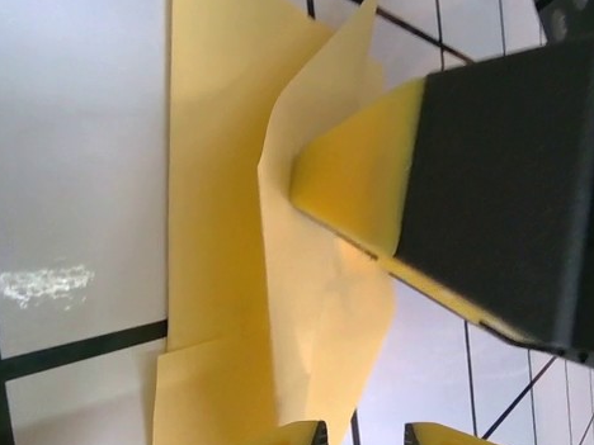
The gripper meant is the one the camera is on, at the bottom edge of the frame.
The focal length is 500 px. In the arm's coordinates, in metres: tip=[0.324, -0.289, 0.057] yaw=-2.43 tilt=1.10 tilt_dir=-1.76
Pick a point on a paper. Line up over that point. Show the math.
Paper: at (273, 348)
Going straight down, the gripper lands at: (203, 419)
Gap right in the image ≈ 0.021 m
Gap up in the image ≈ 0.016 m
Image right, in the arm's axes = (cos(yaw), sin(yaw)) = (cos(-2.43), sin(-2.43)) = (-0.757, -0.653)
Image up, in the arm's axes = (-sin(yaw), cos(yaw)) = (0.653, -0.757)
Move = gap right × image right + gap up × image up = 0.021 × (-0.757, -0.653) + 0.016 × (0.653, -0.757) = (-0.005, -0.026) m
Goal = tip + move = (0.324, -0.289) + (-0.005, -0.026) = (0.319, -0.315) m
Length of the move = √((-0.005)² + (-0.026)²) = 0.026 m
Lined up before moving (within 0.02 m)? 0.026 ≥ 0.02, so no
